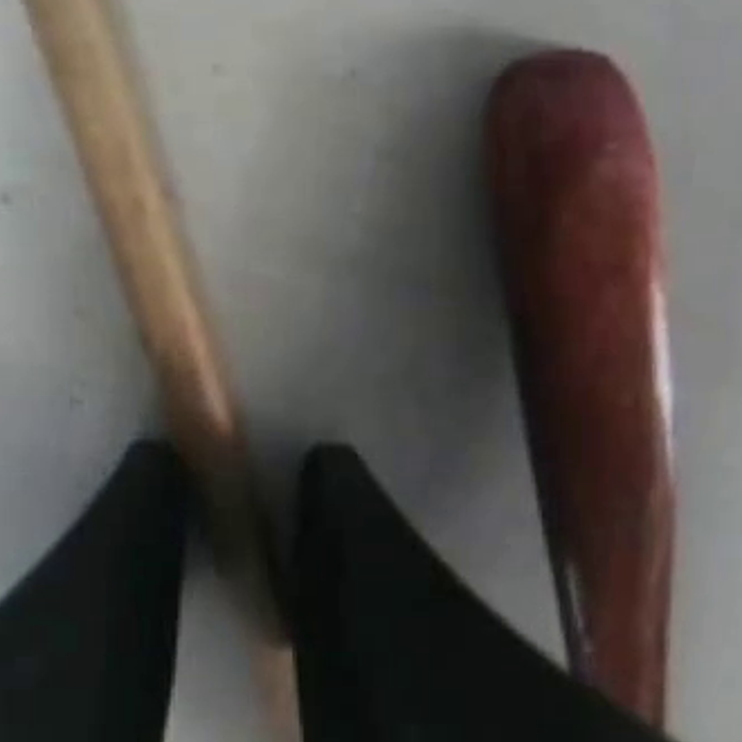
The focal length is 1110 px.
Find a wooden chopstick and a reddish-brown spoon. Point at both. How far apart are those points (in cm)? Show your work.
Wooden chopstick: pixel (104, 136), depth ~ 11.2 cm
Reddish-brown spoon: pixel (592, 315), depth ~ 10.9 cm
Difference across the image ~ 5.1 cm
Depth difference = 11.2 - 10.9 = 0.3 cm
Straight-line distance = sqrt(difference across the image**2 + depth difference**2) = sqrt(5.1**2 + 0.3**2) = 5.1 cm
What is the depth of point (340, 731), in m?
0.089
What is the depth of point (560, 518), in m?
0.114
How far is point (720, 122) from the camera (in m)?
0.112
